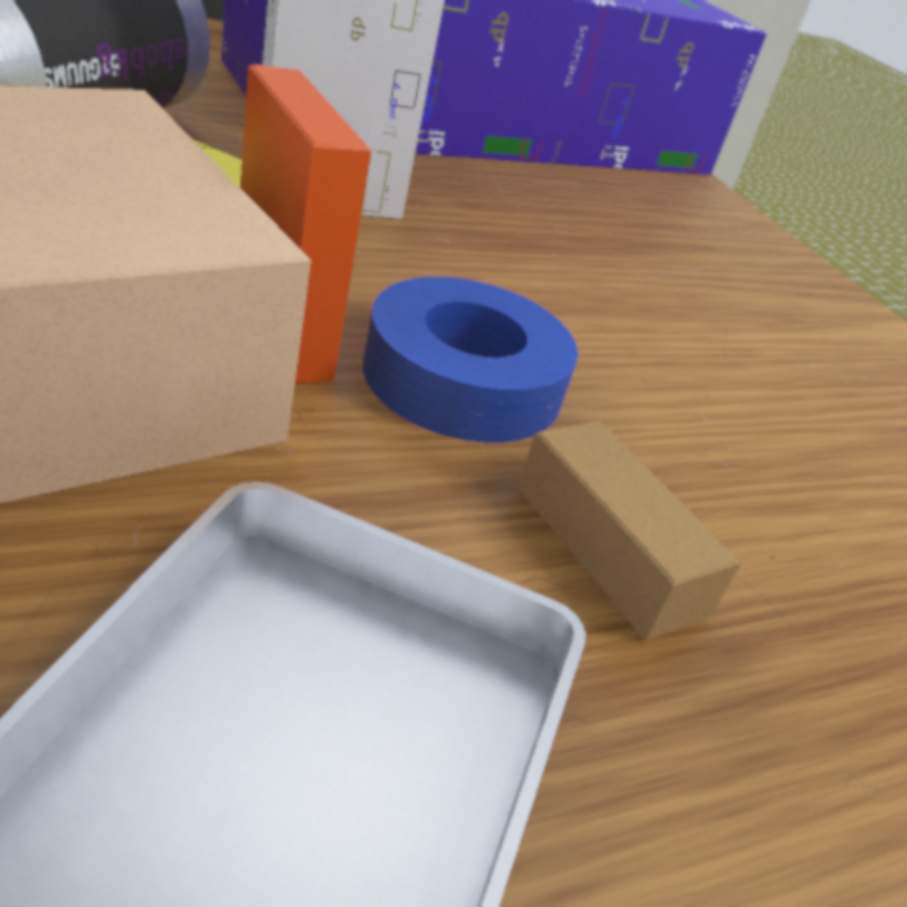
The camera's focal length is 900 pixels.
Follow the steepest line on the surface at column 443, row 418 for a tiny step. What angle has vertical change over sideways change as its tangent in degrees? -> 90 deg
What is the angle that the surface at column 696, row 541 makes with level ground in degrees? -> 0 deg
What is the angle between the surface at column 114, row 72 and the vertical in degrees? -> 0 deg
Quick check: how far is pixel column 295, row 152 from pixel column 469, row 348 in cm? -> 9.0 cm
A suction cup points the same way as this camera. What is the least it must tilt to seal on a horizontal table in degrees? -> 54 deg
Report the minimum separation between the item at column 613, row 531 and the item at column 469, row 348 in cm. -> 1.9 cm
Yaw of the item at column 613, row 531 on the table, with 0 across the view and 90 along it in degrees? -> 60 deg
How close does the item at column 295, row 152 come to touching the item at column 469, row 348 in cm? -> 1.0 cm
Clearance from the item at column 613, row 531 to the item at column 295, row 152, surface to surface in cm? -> 6.5 cm
